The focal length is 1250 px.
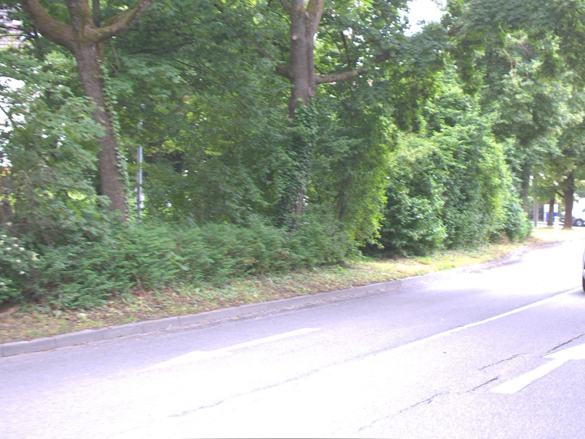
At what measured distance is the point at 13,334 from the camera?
13.6 m

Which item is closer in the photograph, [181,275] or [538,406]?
[538,406]

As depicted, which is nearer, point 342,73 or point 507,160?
point 342,73

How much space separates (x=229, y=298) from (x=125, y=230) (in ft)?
7.27

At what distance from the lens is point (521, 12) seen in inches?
929

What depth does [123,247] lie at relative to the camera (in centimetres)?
1673

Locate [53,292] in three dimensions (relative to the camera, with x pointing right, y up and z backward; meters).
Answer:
(-2.98, -0.90, -15.58)

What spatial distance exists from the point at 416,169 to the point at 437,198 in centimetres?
104

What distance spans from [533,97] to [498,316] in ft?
63.2

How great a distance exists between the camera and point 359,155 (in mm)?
26315

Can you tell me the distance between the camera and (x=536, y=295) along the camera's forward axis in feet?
75.3

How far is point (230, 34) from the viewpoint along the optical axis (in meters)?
19.9

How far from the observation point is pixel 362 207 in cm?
2701

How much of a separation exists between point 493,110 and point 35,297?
24644mm

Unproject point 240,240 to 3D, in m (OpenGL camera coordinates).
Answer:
(-0.85, -0.35, -20.63)

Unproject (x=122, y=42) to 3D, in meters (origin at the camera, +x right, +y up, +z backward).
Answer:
(-2.85, 2.94, -20.93)

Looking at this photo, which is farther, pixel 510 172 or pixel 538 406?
pixel 510 172

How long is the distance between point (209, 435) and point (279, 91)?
54.4ft

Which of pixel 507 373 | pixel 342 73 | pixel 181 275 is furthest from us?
pixel 342 73

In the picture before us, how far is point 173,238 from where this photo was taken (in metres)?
18.1

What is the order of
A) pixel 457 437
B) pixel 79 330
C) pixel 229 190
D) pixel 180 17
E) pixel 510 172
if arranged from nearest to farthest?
1. pixel 457 437
2. pixel 79 330
3. pixel 180 17
4. pixel 229 190
5. pixel 510 172

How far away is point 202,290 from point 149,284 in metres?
1.29

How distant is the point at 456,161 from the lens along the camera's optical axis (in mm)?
33442
